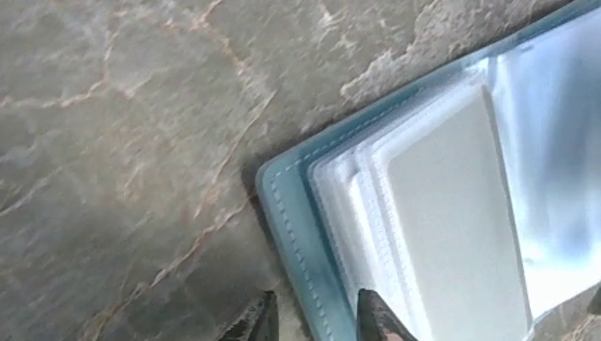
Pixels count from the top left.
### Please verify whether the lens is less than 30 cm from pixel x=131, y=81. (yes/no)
yes

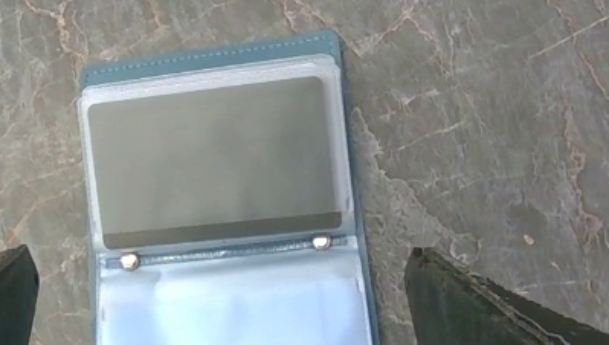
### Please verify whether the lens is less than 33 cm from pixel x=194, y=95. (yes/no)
yes

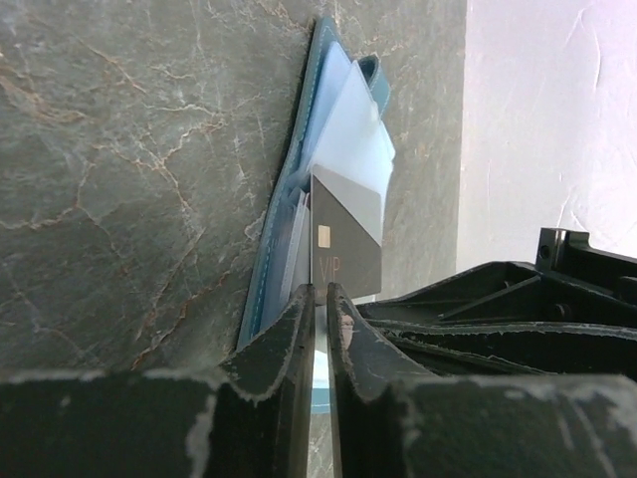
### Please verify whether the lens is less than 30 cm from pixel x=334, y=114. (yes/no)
yes

